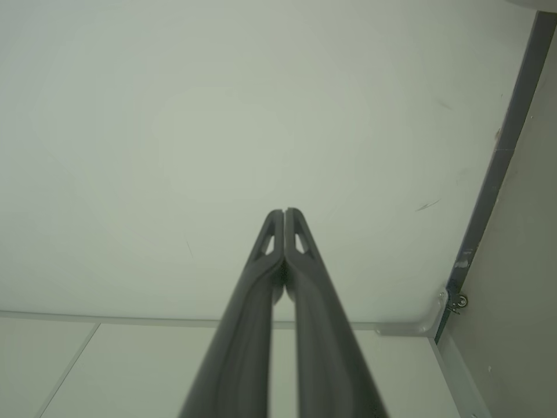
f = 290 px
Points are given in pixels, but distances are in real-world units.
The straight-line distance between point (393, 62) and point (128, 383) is 1.157 meters.
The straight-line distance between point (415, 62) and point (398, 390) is 0.906 meters.
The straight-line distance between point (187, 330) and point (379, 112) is 0.955 meters.
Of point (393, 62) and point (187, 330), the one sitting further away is point (187, 330).
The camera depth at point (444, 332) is 1.028 meters.
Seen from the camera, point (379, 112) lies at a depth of 0.700 meters.
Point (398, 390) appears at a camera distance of 0.853 meters.
